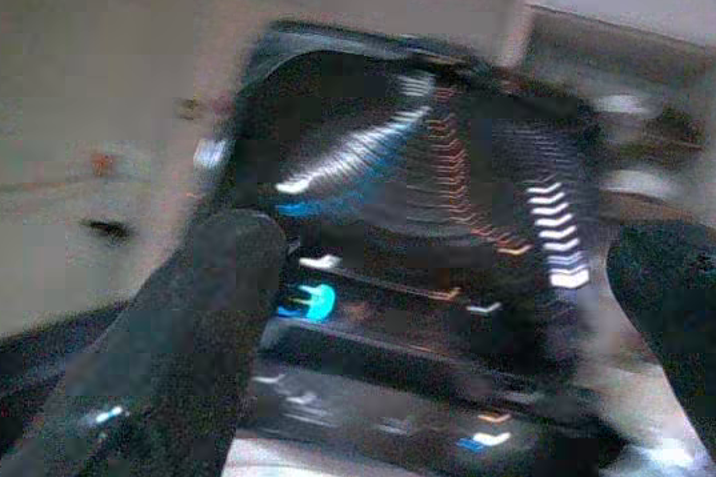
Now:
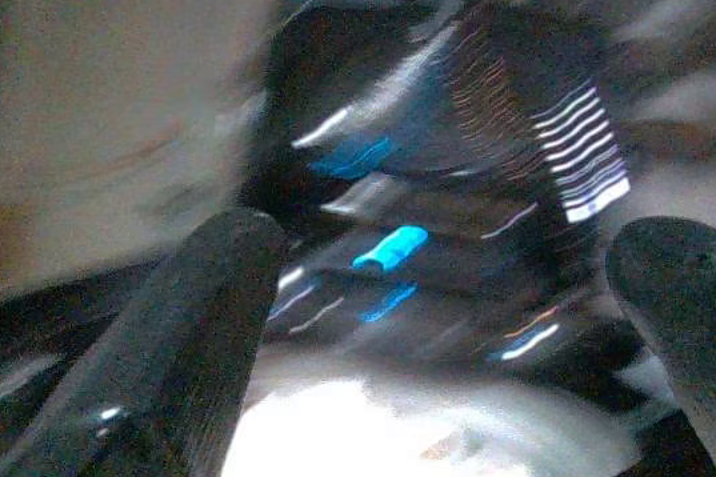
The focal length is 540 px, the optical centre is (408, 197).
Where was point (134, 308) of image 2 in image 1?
on the gripper
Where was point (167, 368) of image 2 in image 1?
on the gripper
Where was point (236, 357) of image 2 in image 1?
on the gripper
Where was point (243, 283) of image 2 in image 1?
on the gripper
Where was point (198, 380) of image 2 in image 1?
on the gripper
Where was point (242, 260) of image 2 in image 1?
on the gripper
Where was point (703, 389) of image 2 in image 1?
on the gripper
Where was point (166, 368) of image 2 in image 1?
on the gripper
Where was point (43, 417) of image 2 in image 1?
on the gripper
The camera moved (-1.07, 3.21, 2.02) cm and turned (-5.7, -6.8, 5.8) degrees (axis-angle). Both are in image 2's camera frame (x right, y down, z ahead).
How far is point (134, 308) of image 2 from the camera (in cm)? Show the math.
Same point in image 1: it moves with the camera, so can't triangulate
Depth: about 7.0 cm
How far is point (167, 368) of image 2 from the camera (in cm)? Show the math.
Same point in image 1: it moves with the camera, so can't triangulate
Depth: about 6.0 cm
